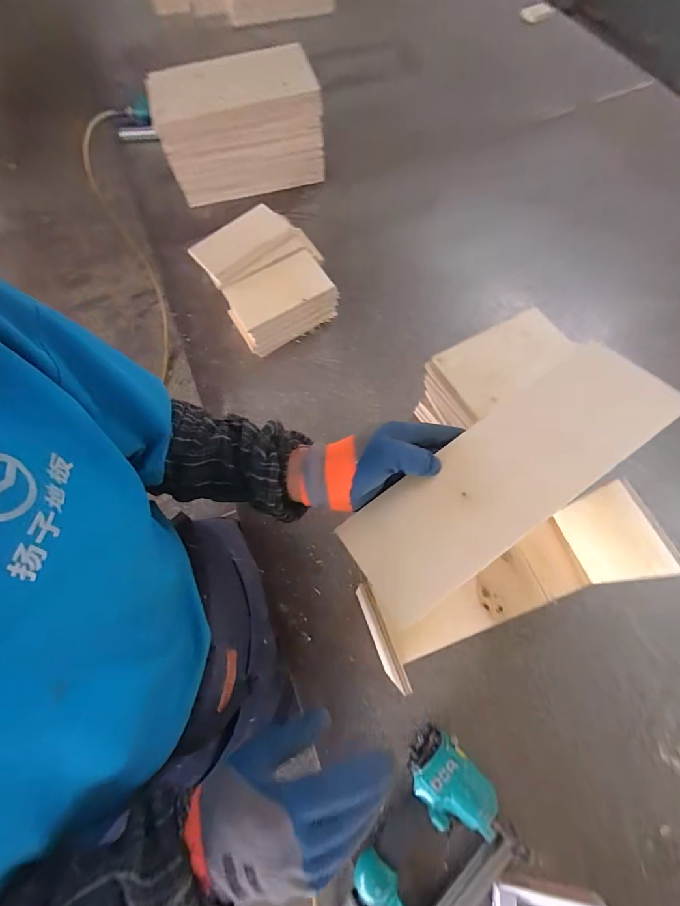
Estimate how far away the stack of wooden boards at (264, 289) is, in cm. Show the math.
Edge pixels: (232, 220), (305, 335)
Real size ≈ 27.7 cm
Size in pixels = √((305 - 232)² + (335 - 220)²) = 136 px
Focal length ≈ 390 px
Depth = focal length × real size / size in pixels = 390 × 27.7 / 136 = 79.4 cm
